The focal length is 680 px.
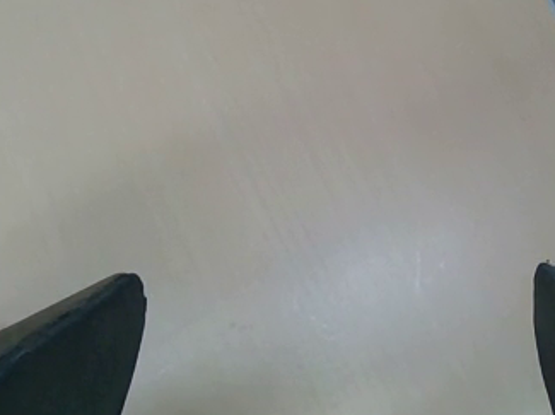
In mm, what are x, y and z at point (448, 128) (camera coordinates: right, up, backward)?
(88, 40, -340)

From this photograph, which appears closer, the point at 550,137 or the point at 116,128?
the point at 550,137

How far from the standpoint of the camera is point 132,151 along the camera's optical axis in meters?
0.354

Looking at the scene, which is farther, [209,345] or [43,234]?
[43,234]

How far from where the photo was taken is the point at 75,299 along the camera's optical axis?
0.424 ft

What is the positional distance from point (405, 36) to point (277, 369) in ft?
0.605

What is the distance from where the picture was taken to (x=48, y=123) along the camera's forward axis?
0.363 meters

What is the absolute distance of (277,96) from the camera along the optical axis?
35.4 centimetres

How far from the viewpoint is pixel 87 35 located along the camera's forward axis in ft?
1.228

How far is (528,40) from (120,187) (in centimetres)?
22.7

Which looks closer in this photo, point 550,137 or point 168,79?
point 550,137

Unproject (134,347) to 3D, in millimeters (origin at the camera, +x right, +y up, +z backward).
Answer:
(-30, -30, -148)

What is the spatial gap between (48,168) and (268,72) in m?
0.122

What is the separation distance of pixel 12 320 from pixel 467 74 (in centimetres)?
25.7

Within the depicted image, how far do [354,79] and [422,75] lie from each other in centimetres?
3.6

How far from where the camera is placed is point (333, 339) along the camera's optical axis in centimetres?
32.0

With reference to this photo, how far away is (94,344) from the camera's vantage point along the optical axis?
12.7 centimetres

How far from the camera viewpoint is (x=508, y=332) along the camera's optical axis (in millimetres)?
312

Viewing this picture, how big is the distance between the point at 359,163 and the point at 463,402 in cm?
12.6

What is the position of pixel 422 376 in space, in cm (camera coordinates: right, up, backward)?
(6.8, -7.9, -31.1)

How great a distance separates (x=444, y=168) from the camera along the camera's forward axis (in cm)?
33.5
